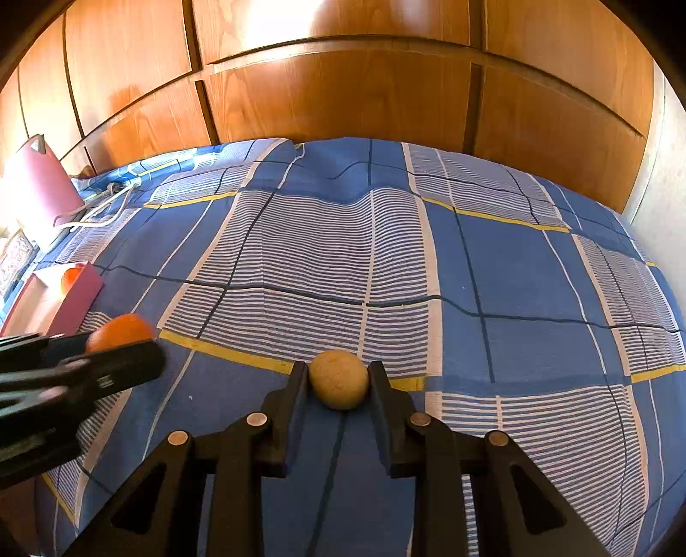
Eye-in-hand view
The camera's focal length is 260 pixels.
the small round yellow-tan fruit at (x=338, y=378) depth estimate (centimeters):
10.7
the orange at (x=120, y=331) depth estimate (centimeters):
8.9
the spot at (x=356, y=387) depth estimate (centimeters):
10.7
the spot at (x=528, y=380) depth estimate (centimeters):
11.1
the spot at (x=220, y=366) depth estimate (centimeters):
13.0
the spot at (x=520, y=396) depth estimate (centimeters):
10.6
